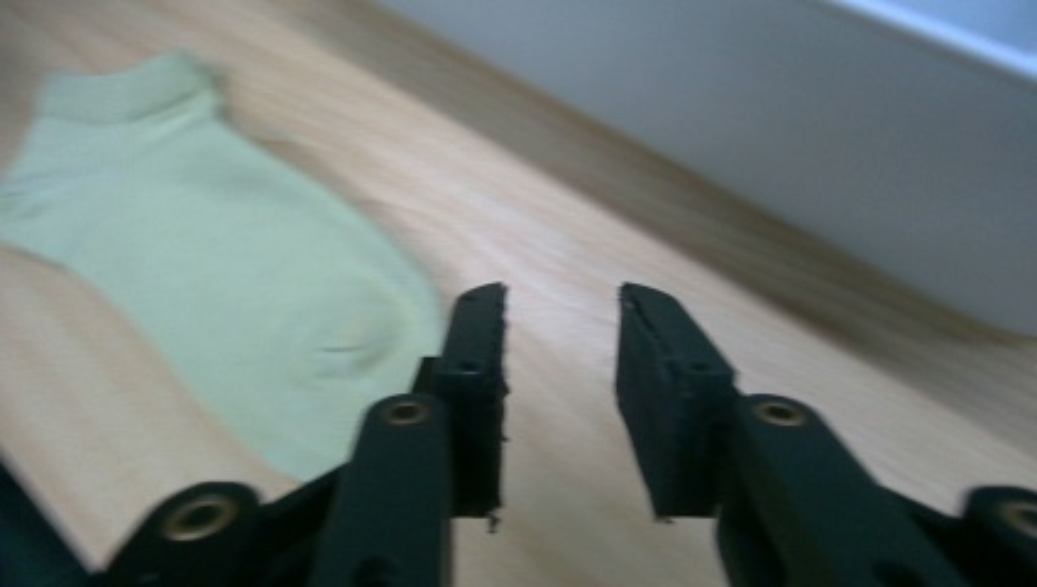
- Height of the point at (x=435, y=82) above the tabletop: 0.0 cm
